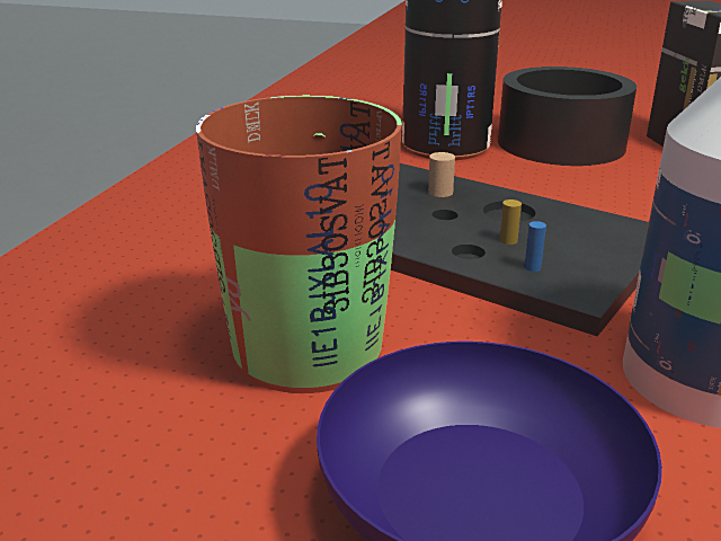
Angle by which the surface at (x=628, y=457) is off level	54°
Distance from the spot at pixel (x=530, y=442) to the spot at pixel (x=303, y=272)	10.4cm
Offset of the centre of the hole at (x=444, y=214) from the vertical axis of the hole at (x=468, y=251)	4.9cm
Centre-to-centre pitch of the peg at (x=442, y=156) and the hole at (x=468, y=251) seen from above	8.3cm
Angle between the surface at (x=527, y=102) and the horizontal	90°
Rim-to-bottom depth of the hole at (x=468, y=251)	0.6cm
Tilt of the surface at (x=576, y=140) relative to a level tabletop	90°
